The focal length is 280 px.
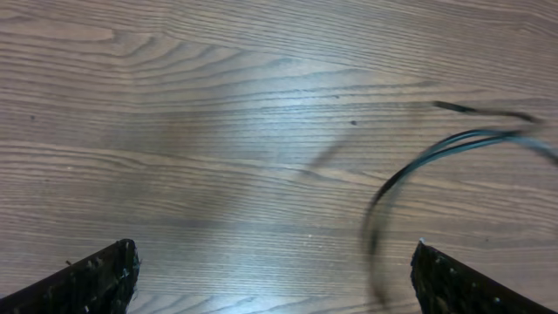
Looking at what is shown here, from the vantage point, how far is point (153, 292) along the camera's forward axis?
0.321 metres

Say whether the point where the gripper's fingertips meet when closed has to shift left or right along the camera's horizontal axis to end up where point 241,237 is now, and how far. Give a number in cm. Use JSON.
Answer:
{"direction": "left", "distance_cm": 4.4}

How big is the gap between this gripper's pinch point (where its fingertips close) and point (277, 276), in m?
0.271

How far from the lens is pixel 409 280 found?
37.2 centimetres

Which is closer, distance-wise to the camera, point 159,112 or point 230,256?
point 159,112

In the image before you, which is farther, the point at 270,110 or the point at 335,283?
the point at 335,283

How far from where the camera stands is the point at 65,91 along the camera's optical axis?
0.287 meters

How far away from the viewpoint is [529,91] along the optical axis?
37.2 centimetres

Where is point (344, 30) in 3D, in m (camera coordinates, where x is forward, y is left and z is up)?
(0.325, -0.075, 0.146)

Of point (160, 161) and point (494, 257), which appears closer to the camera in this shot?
point (160, 161)

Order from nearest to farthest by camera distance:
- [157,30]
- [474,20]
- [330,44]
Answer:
[157,30]
[330,44]
[474,20]

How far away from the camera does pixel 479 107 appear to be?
1.189ft

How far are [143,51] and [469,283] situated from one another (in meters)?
0.327

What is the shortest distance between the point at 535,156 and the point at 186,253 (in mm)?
474

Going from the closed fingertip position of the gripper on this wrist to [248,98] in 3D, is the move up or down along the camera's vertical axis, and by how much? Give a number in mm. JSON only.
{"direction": "up", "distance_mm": 99}

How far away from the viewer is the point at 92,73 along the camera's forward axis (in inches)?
11.39

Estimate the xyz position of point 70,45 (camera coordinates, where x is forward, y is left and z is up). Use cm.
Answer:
(28.4, 21.2, 11.3)

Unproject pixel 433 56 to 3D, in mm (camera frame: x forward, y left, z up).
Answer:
(346, -189, 124)

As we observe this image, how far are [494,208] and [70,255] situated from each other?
526 millimetres

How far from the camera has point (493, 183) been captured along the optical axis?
0.377 meters

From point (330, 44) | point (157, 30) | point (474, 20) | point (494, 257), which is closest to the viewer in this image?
point (157, 30)

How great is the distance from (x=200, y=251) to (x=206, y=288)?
4.5 cm

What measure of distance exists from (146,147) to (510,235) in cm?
48.6

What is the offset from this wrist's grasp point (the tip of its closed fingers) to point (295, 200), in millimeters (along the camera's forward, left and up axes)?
(241, -19, -17)

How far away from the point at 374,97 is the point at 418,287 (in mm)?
280

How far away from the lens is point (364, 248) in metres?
0.357

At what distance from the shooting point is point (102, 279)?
7.6 cm
